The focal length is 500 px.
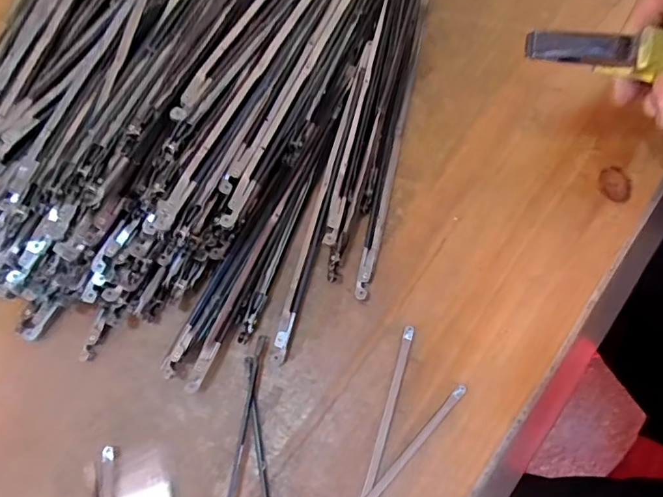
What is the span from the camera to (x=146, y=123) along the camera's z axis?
0.850 feet

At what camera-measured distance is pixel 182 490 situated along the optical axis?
24.4 cm

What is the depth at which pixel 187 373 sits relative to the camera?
0.26 m

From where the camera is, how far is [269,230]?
272 millimetres

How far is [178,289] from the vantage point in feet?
0.88

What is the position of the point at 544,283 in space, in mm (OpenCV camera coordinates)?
(114, 19, 259)

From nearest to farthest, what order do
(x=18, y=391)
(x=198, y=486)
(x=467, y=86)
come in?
(x=198, y=486) < (x=18, y=391) < (x=467, y=86)

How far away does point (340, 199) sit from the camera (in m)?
0.27

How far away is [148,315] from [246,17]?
16.3 centimetres

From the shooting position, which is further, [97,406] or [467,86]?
[467,86]

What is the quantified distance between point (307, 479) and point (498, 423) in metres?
0.10

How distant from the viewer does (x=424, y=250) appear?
0.27m

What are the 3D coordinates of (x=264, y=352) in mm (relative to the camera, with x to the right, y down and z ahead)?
(-33, 54, 259)

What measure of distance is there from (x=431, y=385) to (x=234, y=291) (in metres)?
0.11

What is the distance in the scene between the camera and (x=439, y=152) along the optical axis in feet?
0.94

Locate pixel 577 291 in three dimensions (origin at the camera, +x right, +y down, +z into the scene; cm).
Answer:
(13.1, 2.3, 25.5)

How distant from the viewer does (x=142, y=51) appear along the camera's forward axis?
282mm

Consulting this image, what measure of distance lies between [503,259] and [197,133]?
167 millimetres

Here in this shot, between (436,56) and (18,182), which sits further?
(436,56)

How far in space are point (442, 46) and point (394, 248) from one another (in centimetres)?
13.0

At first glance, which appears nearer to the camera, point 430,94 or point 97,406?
point 97,406

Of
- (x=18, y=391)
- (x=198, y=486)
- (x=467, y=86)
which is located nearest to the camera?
(x=198, y=486)

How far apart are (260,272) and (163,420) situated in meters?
0.09
